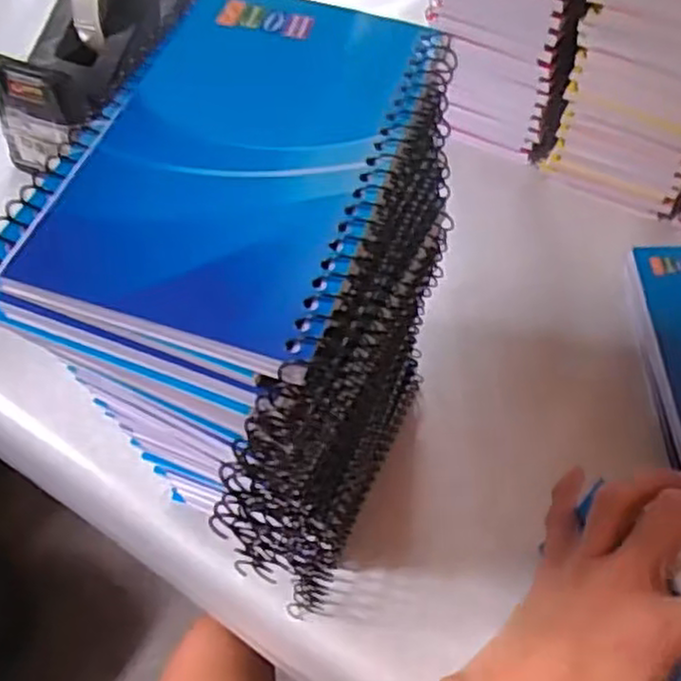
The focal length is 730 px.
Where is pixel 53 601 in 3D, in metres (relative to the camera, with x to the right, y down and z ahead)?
(-0.403, 0.366, 1.037)

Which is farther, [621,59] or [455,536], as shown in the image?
[621,59]

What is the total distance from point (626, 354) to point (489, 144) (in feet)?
0.615

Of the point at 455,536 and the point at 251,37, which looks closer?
the point at 251,37

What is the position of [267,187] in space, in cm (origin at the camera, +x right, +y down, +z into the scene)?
(-2.0, -4.2, 20.1)

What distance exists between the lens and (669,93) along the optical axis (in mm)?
428

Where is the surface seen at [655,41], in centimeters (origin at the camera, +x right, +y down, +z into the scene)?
(18.0, -17.1, 40.8)

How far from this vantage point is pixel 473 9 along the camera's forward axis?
0.457 meters

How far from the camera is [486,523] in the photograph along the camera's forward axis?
38.9 centimetres

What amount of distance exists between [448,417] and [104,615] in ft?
2.725

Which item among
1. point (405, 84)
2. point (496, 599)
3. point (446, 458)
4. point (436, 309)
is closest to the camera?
point (405, 84)

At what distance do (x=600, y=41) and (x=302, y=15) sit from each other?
0.265 m

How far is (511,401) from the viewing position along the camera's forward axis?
43.1cm

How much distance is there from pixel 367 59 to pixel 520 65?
0.280 meters

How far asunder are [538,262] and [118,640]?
0.887 m

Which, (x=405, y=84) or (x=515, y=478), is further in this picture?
(x=515, y=478)

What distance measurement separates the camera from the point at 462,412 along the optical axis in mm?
425

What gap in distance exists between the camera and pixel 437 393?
432mm

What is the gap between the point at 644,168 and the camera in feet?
1.565

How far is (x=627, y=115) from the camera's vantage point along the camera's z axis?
45.5cm

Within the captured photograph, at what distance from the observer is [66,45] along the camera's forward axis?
48.9cm

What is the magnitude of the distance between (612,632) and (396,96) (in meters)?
0.218

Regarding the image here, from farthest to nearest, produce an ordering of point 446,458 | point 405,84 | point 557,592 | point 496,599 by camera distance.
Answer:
point 446,458, point 496,599, point 557,592, point 405,84
